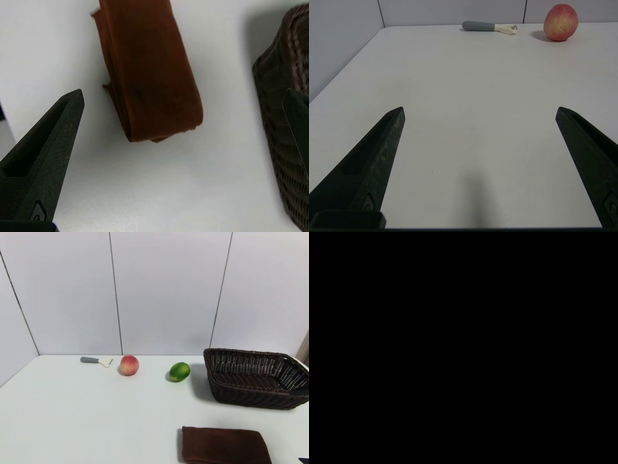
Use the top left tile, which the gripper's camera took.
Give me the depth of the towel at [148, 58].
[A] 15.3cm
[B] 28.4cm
[B] 28.4cm
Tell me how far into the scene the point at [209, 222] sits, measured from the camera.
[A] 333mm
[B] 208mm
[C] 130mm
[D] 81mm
[A] 333mm
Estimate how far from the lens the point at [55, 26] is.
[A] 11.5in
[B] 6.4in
[A] 11.5in
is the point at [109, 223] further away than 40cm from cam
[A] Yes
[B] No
[B] No
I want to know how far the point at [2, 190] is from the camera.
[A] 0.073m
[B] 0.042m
[A] 0.073m
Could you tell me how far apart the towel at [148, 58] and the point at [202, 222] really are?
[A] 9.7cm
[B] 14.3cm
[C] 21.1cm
[C] 21.1cm
